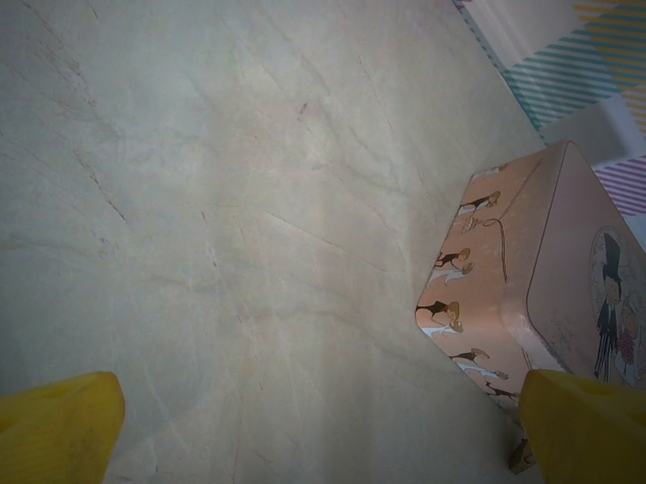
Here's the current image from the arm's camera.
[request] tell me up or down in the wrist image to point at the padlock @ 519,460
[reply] Down.
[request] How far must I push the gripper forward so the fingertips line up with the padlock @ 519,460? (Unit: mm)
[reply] About 136mm.
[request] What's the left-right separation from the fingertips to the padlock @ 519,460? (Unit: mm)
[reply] Right: 160mm.
